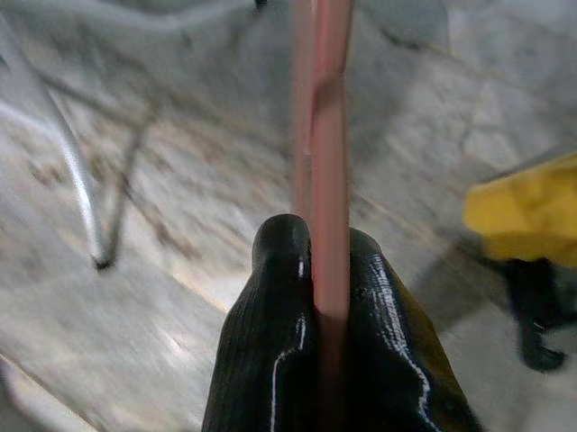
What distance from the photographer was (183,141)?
2.281ft

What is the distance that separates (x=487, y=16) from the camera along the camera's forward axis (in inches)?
28.34

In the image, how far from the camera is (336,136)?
0.06 m

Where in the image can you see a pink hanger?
(331,143)

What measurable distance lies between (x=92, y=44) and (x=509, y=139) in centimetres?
83.8

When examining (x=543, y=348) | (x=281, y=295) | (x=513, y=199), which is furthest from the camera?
(x=543, y=348)

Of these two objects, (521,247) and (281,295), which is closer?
(281,295)

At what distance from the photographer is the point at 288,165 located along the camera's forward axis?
0.68 metres

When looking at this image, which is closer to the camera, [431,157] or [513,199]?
[513,199]

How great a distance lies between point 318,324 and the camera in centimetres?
6.0

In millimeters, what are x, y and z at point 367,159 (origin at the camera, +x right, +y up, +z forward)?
(143, 105, 668)

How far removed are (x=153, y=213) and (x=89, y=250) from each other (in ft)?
0.46

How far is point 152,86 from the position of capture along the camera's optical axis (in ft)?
2.34

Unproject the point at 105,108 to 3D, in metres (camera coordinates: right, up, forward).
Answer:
(-0.367, 0.215, 0.715)

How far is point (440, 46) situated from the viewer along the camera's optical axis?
0.70 metres

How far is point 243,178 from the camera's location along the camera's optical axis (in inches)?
26.70

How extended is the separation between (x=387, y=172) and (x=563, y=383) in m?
0.46

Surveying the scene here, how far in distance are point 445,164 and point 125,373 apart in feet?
2.29
